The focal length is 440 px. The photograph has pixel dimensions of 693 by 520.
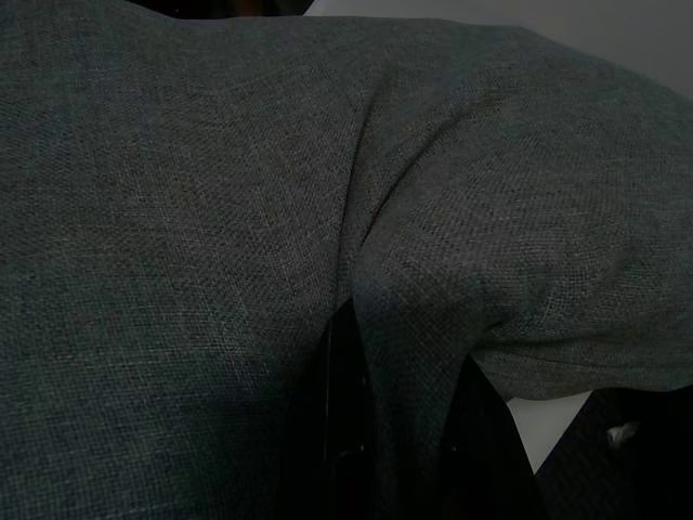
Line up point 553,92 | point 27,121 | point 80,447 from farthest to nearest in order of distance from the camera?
point 553,92 → point 27,121 → point 80,447

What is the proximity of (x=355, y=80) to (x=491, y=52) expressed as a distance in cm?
4.5

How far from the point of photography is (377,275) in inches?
3.08

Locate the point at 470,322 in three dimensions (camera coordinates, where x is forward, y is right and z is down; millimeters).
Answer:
(74, 21, 11)

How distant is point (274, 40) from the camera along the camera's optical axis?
0.133 meters

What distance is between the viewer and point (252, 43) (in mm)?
129

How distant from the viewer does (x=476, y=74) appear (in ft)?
0.397

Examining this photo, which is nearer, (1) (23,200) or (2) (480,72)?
(1) (23,200)

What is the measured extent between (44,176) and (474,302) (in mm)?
90

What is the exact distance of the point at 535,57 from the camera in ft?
0.436

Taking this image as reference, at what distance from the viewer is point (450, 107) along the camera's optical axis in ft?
0.371

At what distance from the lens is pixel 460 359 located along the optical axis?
7.3 centimetres

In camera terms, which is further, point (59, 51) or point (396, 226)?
point (59, 51)

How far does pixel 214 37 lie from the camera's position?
129 millimetres

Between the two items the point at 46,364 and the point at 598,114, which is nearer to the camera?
the point at 46,364

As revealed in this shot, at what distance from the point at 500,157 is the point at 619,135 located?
0.040 m

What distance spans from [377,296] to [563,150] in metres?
0.059

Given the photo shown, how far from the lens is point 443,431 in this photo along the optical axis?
2.75 inches

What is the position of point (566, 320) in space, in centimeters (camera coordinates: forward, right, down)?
(8.4, 4.2, 1.2)

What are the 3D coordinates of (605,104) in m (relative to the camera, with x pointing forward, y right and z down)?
(0.119, 0.071, -0.042)

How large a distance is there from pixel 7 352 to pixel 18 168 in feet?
0.128

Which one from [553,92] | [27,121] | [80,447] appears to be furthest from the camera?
[553,92]
